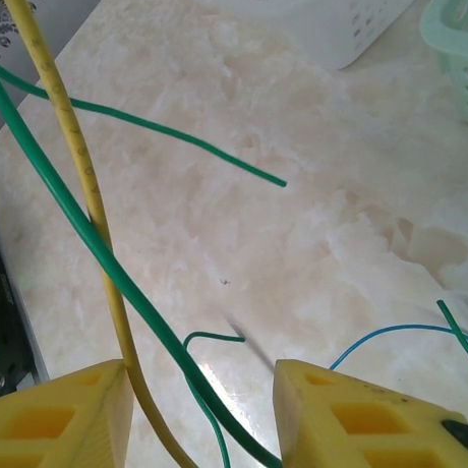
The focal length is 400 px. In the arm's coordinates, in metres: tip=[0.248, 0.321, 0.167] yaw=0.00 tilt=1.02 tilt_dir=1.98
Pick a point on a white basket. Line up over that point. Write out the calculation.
White basket: pixel (334, 17)
Where the gripper would land: (361, 399)
Offset right in the picture ≈ 0.035 m (measured parallel to the ground, though from here the point appears left of the landing spot)
Offset up in the picture ≈ 0.190 m
Picture right, in the arm's axes = (cos(yaw), sin(yaw)) = (cos(0.00), sin(0.00)) = (1.000, 0.000)
Picture up, in the arm's axes = (-sin(yaw), cos(yaw)) = (0.000, 1.000)
Move = offset right × picture right + offset up × picture up = 0.035 × (1.000, 0.000) + 0.190 × (0.000, 1.000) = (0.035, 0.190) m
Target = tip + move = (0.248, 0.321) + (0.035, 0.190) = (0.283, 0.511) m
Length of the move = √(0.035² + 0.190²) = 0.193 m
Already lined up (within 0.02 m)? 0.193 ≥ 0.02, so no
